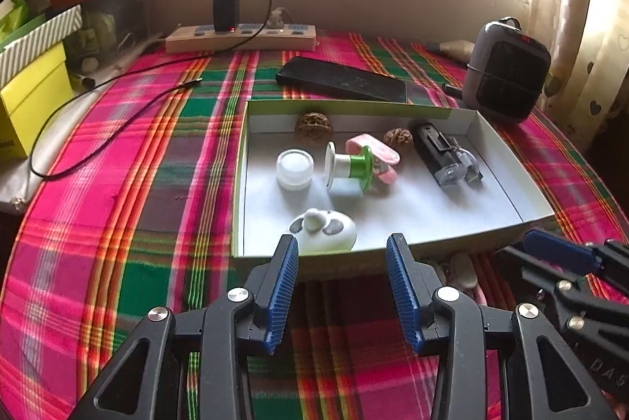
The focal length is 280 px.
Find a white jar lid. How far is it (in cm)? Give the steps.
Pixel: (294, 167)
Edges: (295, 148), (295, 190)
Size in pixels = 190 - 148 = 42 px
Physical size ≈ 3.2 cm
Depth = focal length × physical size / size in pixels = 280 × 3.2 / 42 = 21.3 cm
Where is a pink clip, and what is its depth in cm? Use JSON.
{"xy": [379, 152], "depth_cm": 21.1}
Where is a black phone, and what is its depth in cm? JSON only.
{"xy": [342, 78], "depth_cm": 33.0}
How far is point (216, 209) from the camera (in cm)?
18.1
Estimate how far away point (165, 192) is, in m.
0.182
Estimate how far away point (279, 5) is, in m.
0.481
